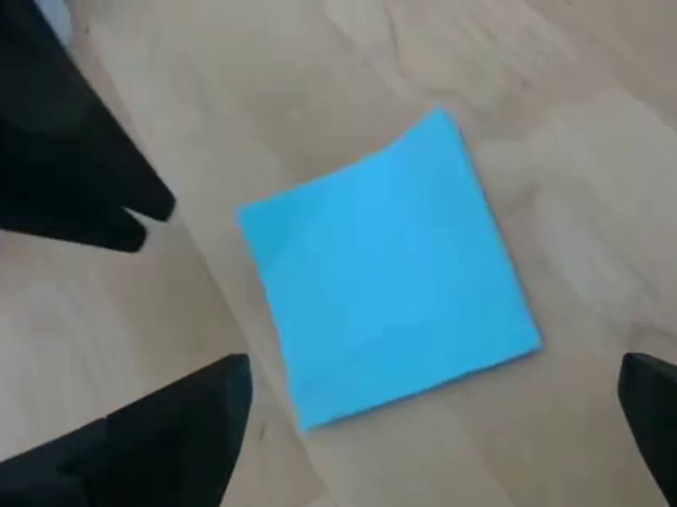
camera depth of the light-blue square notepad at (402, 314) = 5.8 inches
width (the light-blue square notepad at (402, 314)) = 3.0 inches
